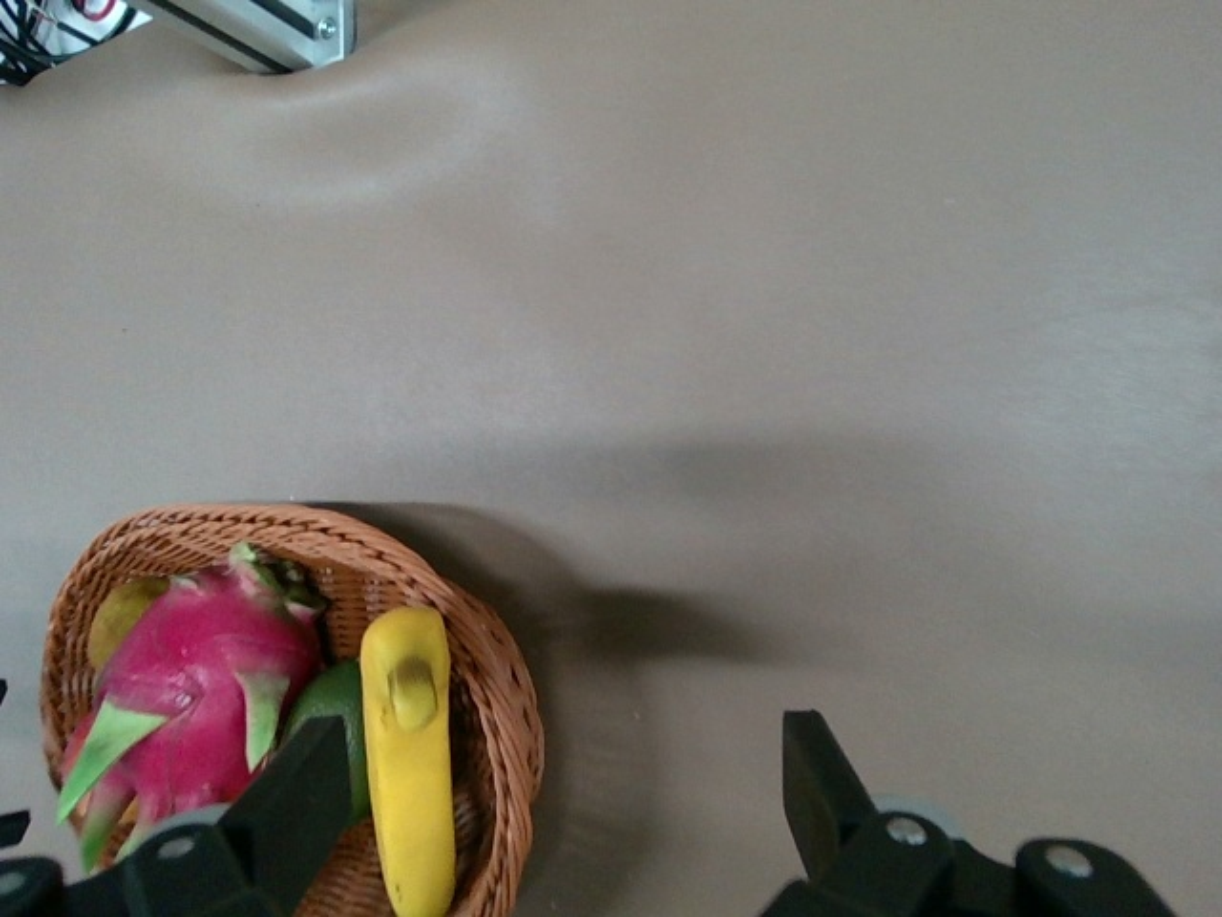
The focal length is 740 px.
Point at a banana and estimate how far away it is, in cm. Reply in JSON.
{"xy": [405, 654], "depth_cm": 28.6}
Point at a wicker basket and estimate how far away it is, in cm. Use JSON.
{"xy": [503, 778], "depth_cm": 31.7}
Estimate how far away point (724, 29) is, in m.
0.337
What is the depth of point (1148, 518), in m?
0.281
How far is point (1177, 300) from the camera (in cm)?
27.5
